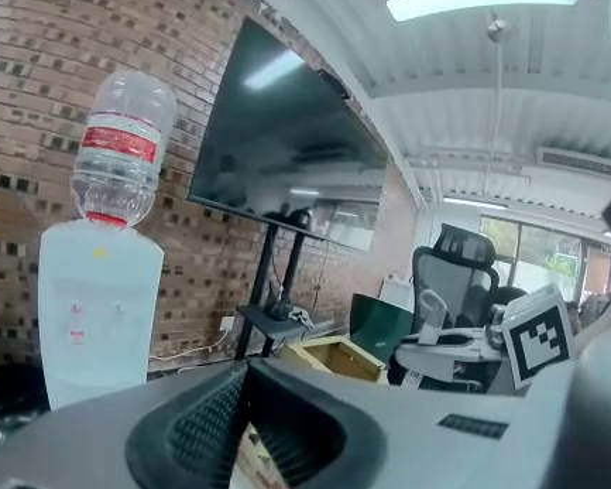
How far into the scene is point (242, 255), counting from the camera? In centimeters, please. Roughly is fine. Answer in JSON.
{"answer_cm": 121}
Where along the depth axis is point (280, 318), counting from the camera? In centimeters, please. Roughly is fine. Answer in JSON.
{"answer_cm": 91}
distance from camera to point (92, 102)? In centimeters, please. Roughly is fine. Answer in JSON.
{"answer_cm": 46}
